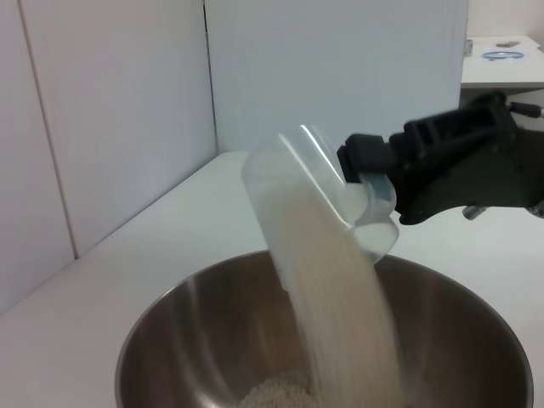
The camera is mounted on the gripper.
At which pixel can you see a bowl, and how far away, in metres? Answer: column 212, row 341, 0.373 meters
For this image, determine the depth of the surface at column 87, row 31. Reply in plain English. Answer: The surface at column 87, row 31 lies at roughly 0.563 meters from the camera.
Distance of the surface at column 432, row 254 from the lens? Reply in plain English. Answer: The surface at column 432, row 254 sits 0.549 meters from the camera.
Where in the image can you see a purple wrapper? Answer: I can't spot any purple wrapper.
